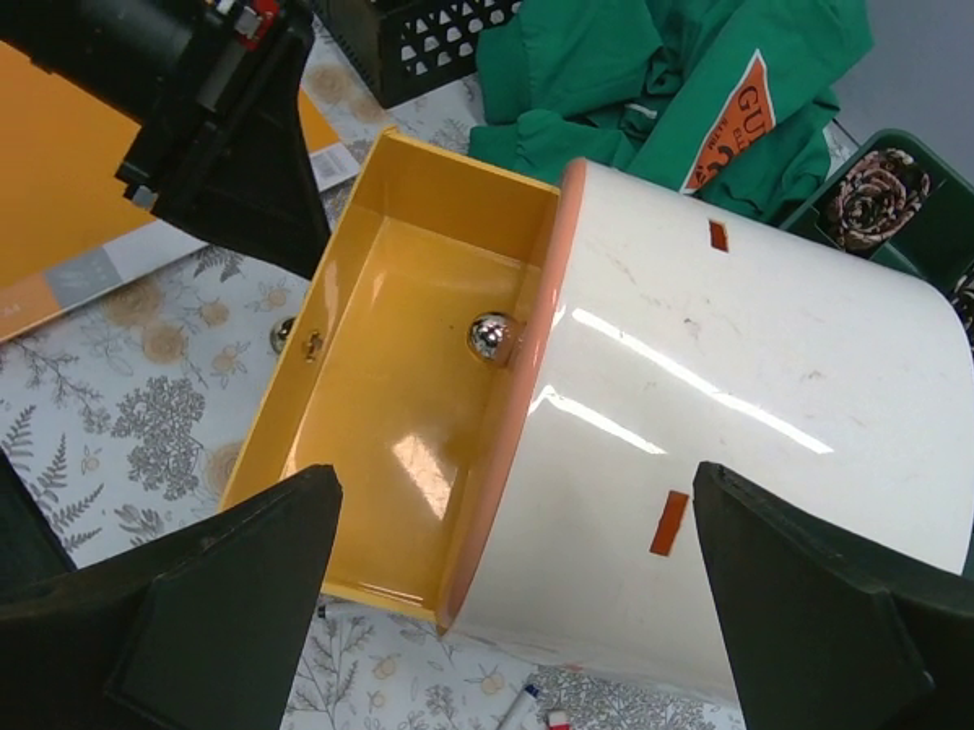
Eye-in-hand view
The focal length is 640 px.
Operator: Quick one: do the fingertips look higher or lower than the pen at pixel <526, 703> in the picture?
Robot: higher
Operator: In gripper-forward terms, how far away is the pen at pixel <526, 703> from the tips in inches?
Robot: roughly 1.2 inches
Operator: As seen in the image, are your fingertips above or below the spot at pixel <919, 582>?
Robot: above
